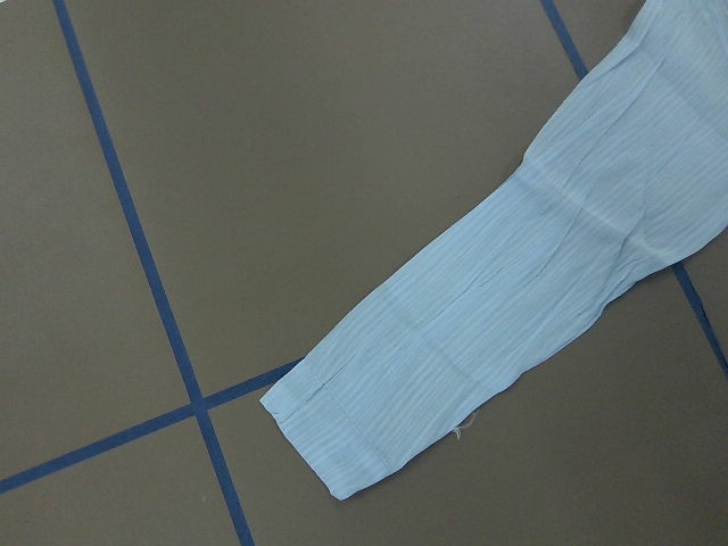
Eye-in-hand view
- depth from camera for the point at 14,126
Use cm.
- 45.4 centimeters
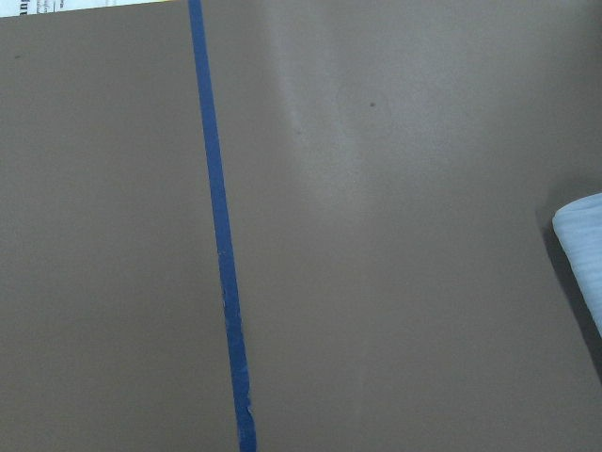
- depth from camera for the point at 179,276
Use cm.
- 27.8 centimeters
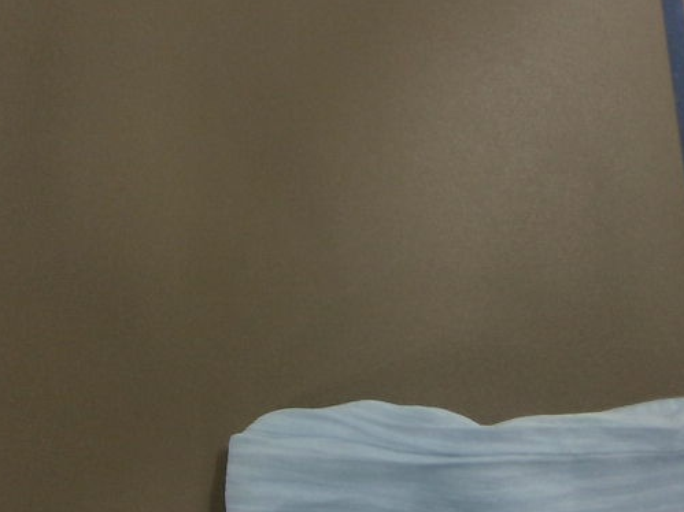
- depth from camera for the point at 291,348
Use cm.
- 21.2 centimeters
